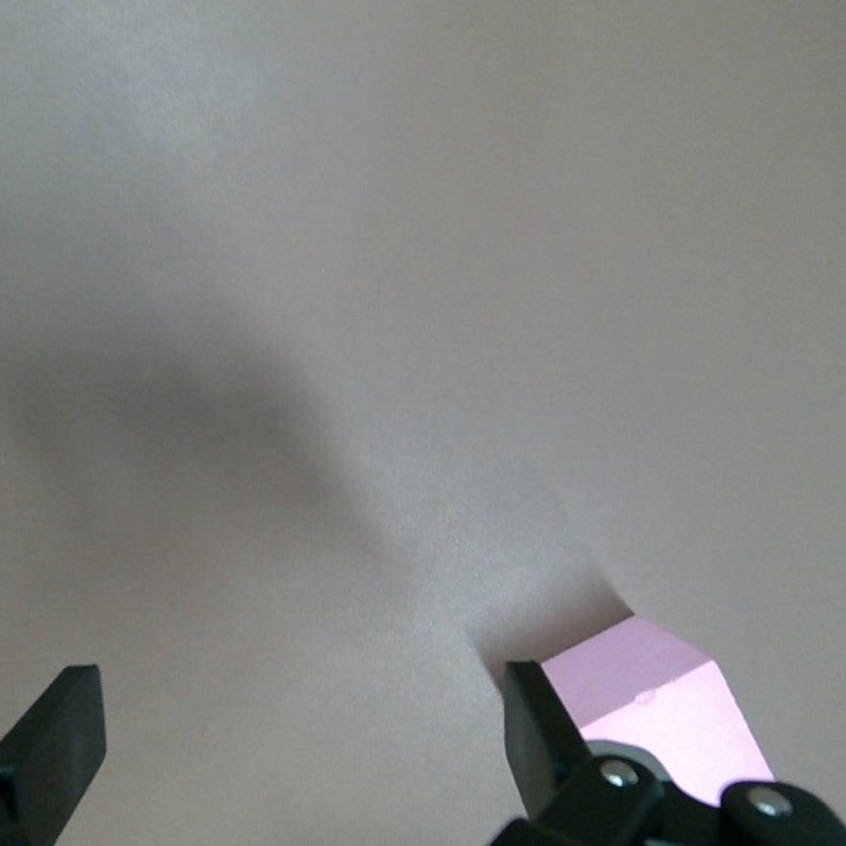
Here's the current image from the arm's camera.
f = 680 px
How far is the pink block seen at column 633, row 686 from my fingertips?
136mm
